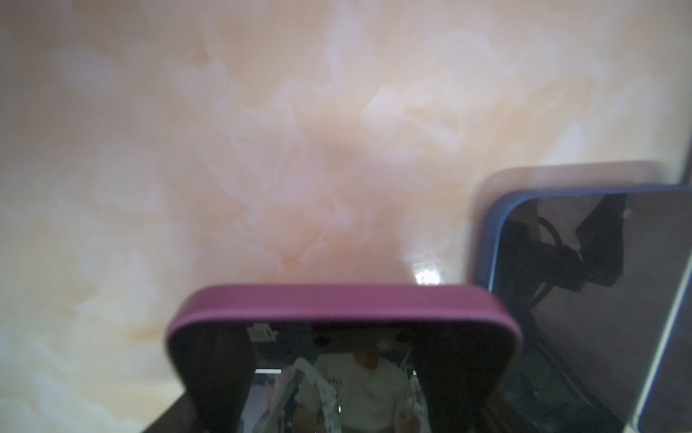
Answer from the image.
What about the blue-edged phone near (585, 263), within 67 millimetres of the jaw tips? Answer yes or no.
no
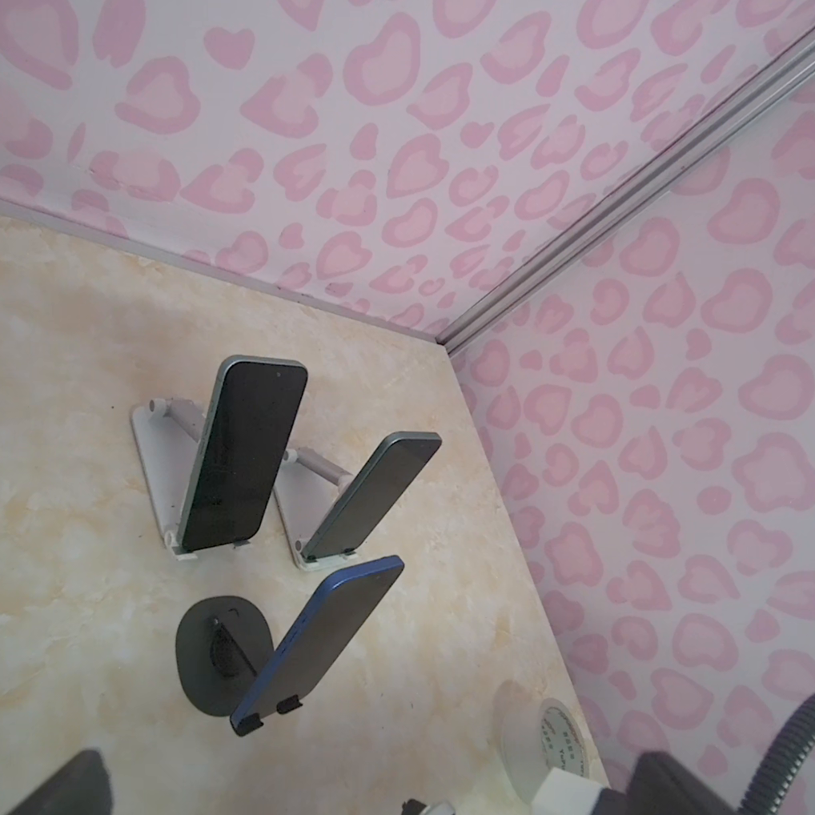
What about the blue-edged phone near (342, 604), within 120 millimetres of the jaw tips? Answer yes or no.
no
